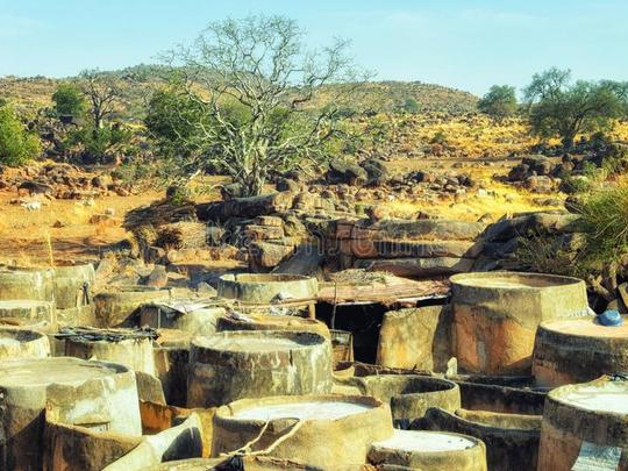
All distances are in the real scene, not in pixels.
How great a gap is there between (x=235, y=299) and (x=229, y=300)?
188 millimetres

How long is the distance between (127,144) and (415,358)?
4864 cm

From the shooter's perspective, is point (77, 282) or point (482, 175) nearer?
point (77, 282)

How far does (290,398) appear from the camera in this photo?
23.1 ft

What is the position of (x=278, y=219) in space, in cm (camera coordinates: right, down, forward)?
(-79, -36, 2349)

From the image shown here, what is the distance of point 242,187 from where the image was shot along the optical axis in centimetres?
3143

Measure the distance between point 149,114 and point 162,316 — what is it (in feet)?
95.0

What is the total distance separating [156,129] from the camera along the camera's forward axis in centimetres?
3831

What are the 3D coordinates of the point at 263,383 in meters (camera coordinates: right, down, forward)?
(-0.37, 1.08, 7.70)

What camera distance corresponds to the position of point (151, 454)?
21.0 feet

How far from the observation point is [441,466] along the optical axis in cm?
617

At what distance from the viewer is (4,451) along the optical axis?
23.0ft

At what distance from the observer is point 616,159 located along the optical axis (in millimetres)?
33083

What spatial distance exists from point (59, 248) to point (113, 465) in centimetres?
2464

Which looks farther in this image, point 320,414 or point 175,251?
point 175,251

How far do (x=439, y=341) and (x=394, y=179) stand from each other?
2353cm

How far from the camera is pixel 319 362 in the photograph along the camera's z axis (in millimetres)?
7957

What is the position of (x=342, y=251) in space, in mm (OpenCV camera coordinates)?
(485, 277, 17857)

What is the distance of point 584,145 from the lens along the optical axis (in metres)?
47.9

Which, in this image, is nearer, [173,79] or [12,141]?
[173,79]

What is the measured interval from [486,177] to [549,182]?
3691mm

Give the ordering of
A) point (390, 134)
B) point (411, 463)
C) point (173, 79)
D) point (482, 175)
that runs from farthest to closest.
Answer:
point (390, 134) → point (482, 175) → point (173, 79) → point (411, 463)

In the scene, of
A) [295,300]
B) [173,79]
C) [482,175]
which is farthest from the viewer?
[482,175]
